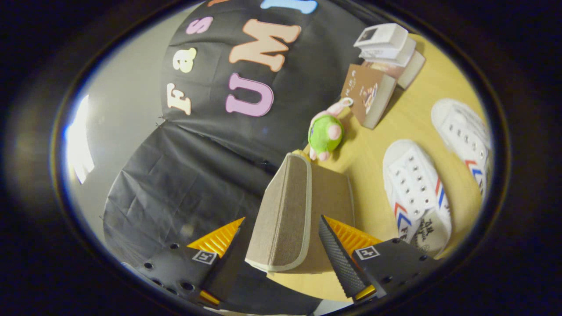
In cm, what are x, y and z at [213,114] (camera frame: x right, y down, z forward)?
(-54.7, -43.2, 94.7)

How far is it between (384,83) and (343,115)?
0.931 ft

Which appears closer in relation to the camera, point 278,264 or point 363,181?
point 278,264

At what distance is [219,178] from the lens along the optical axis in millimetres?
980

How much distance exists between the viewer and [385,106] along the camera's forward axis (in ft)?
0.824

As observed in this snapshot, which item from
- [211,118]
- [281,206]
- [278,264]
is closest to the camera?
[278,264]

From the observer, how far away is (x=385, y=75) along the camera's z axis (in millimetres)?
195

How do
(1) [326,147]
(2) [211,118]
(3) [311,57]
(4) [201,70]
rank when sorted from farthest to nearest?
(2) [211,118]
(4) [201,70]
(3) [311,57]
(1) [326,147]

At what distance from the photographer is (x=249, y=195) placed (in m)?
0.983

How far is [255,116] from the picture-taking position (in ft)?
2.983

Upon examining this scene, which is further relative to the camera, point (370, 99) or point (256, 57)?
point (256, 57)

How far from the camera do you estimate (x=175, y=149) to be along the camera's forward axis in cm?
98.9

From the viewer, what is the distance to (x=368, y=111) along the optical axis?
28.0 cm

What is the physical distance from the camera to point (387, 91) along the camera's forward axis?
22.2cm

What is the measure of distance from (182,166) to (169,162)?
0.149 m

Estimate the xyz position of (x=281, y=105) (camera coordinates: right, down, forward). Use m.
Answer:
(-0.021, -0.408, 0.809)

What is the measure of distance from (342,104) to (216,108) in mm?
885

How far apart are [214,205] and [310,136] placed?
2.629 feet

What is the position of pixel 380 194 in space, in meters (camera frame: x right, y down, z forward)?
(0.188, 0.068, 0.231)

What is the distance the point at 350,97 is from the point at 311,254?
0.503 meters

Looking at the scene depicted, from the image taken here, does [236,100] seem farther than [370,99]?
Yes

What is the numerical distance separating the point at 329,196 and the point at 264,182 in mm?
847

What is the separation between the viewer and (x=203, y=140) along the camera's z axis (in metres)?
1.096
